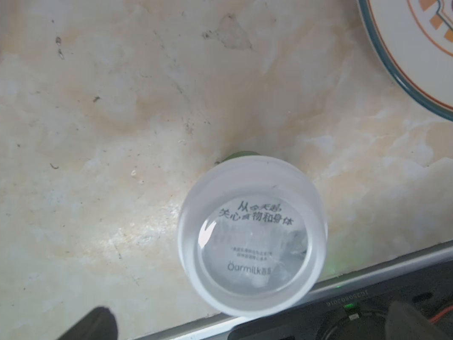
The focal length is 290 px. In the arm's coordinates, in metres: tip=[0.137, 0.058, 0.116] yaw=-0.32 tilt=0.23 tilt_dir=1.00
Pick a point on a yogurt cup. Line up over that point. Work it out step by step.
Yogurt cup: pixel (249, 243)
Where the gripper would land: (251, 252)
Offset right in the image ≈ -0.001 m
Offset up in the image ≈ 0.004 m
Image right, in the arm's axes = (cos(yaw), sin(yaw)) = (cos(-0.32), sin(-0.32)) = (0.949, -0.315)
Image up, in the arm's axes = (-sin(yaw), cos(yaw)) = (0.315, 0.949)
Move = offset right * image right + offset up * image up = -0.001 * (0.949, -0.315) + 0.004 * (0.315, 0.949) = (0.000, 0.004) m
Goal = tip + move = (0.137, 0.058) + (0.000, 0.004) = (0.137, 0.062) m
Distance to move = sqrt(0.000^2 + 0.004^2) = 0.004 m
Lined up before moving (within 0.02 m)? 0.004 < 0.02, so yes
